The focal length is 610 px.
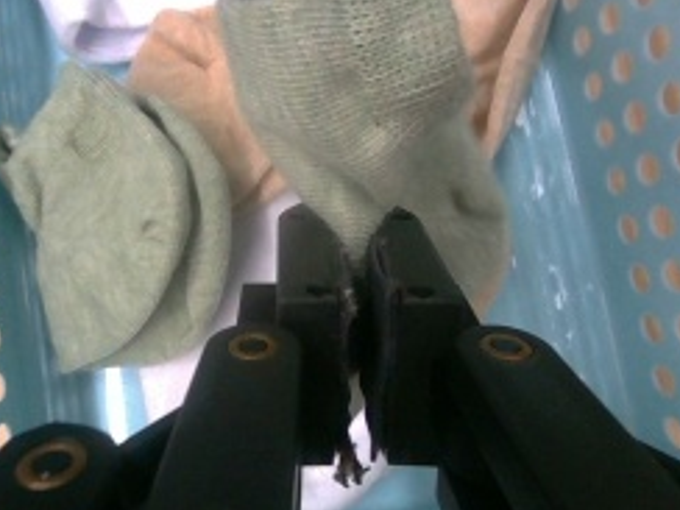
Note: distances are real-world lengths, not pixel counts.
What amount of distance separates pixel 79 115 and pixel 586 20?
15.5 cm

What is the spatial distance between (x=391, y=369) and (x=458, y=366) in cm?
1.1

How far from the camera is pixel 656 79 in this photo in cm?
16.5

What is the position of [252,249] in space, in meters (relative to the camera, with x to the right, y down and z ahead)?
(-0.026, -0.002, 0.178)

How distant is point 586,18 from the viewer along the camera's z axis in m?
0.189

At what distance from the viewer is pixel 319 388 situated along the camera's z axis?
8.1 centimetres

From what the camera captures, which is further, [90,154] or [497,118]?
[497,118]

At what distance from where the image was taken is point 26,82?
199 mm

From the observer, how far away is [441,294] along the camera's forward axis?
3.22 inches

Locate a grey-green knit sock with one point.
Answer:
(363, 87)

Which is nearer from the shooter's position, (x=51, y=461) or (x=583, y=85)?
(x=51, y=461)

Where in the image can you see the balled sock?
[115,227]

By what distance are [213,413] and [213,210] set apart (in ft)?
0.315

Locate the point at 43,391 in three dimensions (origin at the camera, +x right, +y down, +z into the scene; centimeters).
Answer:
(-9.7, 4.5, 19.1)

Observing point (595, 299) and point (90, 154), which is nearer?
point (90, 154)

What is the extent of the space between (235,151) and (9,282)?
0.282 ft

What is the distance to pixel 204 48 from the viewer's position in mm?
187

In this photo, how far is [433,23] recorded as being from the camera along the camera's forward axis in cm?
8.6

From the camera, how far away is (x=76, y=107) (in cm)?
16.2
